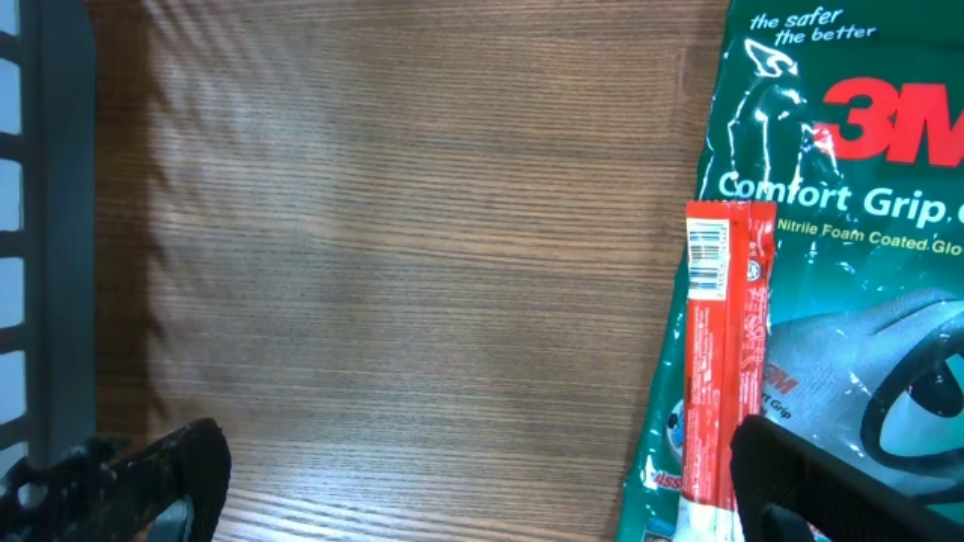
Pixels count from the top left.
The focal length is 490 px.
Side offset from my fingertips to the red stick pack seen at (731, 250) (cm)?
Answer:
right by 9.7
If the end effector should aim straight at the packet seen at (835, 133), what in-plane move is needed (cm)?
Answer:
right by 13.2; up by 3.9
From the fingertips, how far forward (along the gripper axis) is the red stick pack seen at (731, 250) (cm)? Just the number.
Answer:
10.4
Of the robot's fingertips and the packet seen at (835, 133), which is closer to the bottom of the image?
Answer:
the robot's fingertips
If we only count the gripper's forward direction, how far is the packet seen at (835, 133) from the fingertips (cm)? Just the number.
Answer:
11.4
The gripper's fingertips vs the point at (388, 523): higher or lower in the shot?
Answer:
higher
